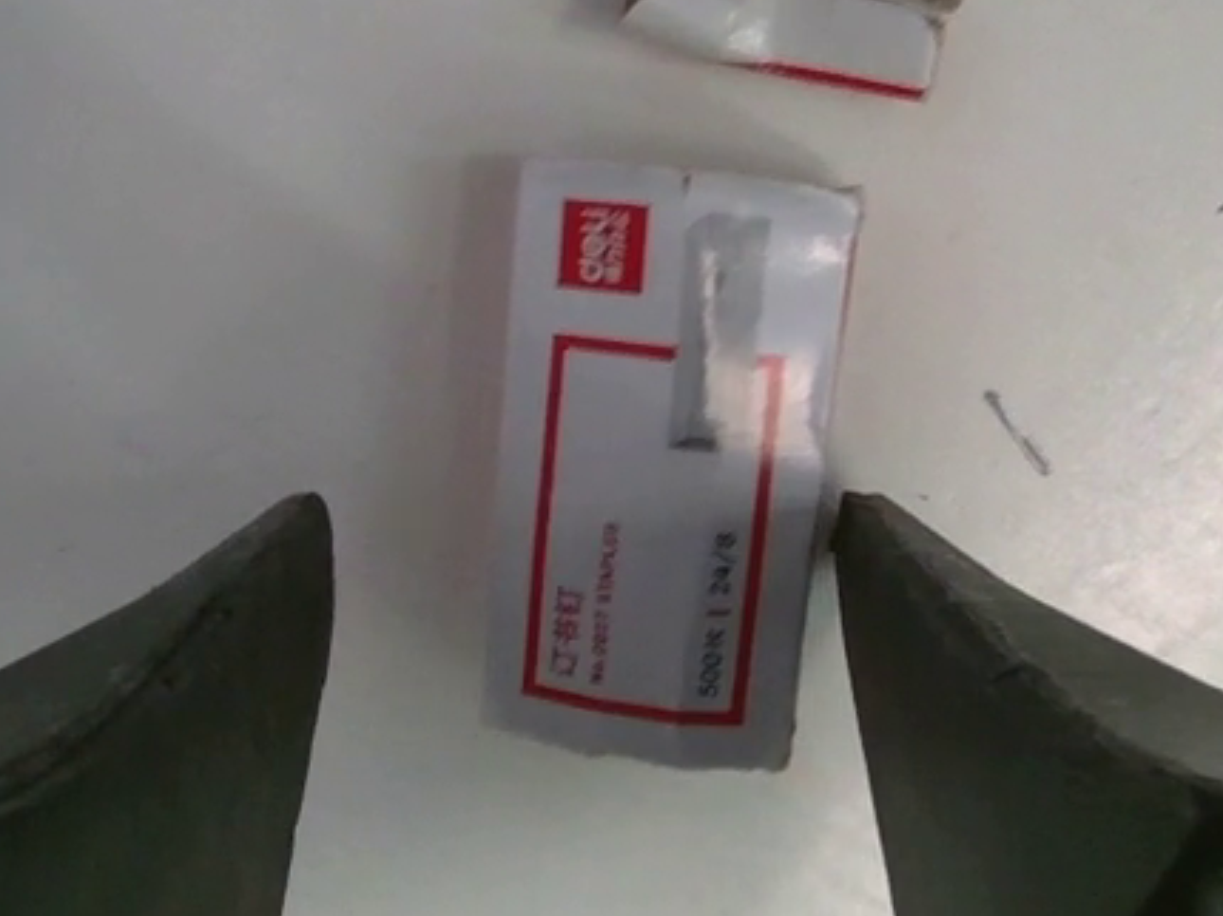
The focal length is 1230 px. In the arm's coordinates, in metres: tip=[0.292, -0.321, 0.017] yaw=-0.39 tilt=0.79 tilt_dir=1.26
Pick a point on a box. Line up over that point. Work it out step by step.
Box: pixel (678, 283)
Where the gripper would land: (584, 522)
Offset right in the image ≈ 0.012 m
Offset up in the image ≈ 0.030 m
Image right, in the arm's axes = (cos(yaw), sin(yaw)) = (cos(-0.39), sin(-0.39)) = (0.925, -0.380)
Image up, in the arm's axes = (-sin(yaw), cos(yaw)) = (0.380, 0.925)
Move = offset right × image right + offset up × image up = 0.012 × (0.925, -0.380) + 0.030 × (0.380, 0.925) = (0.022, 0.023) m
Target = tip + move = (0.292, -0.321) + (0.022, 0.023) = (0.314, -0.298) m
Distance to move = √(0.022² + 0.023²) = 0.032 m
Lined up already (within 0.02 m)? 0.032 ≥ 0.02, so no
